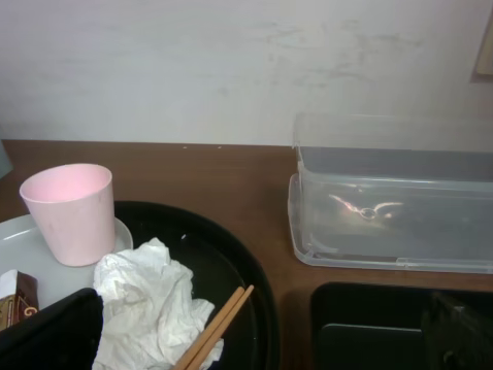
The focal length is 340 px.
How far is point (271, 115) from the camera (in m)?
0.60
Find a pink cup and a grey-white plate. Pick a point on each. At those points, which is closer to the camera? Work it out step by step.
Pink cup: pixel (80, 237), depth ≈ 30.9 cm
Grey-white plate: pixel (7, 247), depth ≈ 35.3 cm
Depths: 30.9 < 35.3
Closer to the camera: pink cup
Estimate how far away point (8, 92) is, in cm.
59.8
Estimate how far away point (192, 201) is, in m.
0.46
